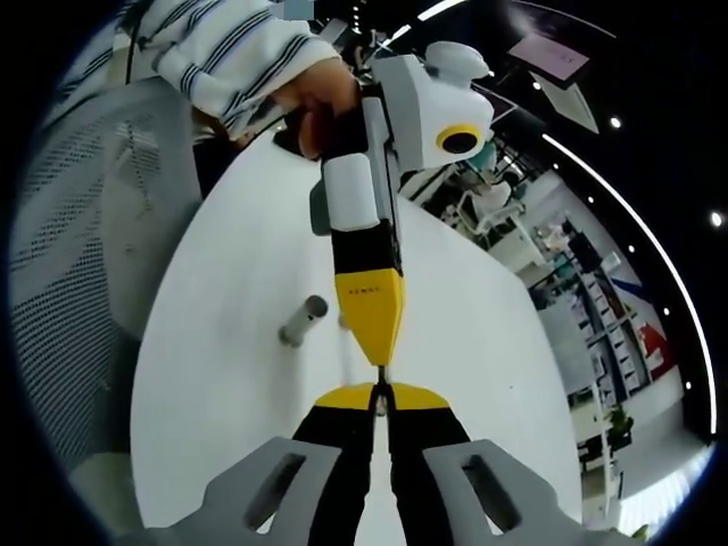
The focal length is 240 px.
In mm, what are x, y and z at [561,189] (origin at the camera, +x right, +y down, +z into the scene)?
(4450, -2125, 4212)

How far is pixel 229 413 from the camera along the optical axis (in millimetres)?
142

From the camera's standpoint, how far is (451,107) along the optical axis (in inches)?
4.02

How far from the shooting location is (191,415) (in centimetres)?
12.0

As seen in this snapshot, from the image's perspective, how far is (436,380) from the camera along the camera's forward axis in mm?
303

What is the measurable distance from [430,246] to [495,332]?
25.3cm

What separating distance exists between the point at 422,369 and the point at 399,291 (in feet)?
0.776

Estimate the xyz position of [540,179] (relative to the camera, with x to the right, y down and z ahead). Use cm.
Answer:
(409.5, -245.1, 457.3)

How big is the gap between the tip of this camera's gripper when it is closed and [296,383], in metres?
0.107

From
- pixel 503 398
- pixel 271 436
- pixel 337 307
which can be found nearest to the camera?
pixel 271 436

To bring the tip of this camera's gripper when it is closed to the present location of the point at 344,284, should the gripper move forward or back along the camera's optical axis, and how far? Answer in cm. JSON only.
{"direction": "back", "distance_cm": 2.6}

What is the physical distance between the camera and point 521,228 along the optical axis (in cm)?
311.9

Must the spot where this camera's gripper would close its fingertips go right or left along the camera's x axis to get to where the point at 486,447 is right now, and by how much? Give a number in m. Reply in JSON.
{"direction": "right", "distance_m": 0.028}

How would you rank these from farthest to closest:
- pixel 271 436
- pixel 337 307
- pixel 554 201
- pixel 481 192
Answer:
pixel 554 201
pixel 481 192
pixel 337 307
pixel 271 436

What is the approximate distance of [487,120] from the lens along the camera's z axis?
0.364ft

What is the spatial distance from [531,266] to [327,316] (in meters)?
4.022

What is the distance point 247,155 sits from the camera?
32.4 centimetres

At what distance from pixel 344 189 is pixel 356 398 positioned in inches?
3.33

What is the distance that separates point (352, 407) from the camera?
82 millimetres

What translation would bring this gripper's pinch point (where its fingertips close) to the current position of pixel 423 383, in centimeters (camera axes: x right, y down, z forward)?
(5.8, 7.5, 16.1)

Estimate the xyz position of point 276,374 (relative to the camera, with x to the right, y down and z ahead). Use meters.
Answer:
(-0.086, 0.085, 0.188)

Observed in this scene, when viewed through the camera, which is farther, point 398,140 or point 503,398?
point 503,398

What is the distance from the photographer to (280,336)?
212 mm

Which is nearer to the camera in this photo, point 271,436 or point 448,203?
point 271,436

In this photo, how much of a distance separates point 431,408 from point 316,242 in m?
0.272

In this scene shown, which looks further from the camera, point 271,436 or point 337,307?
point 337,307

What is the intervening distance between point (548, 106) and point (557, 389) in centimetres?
466.6
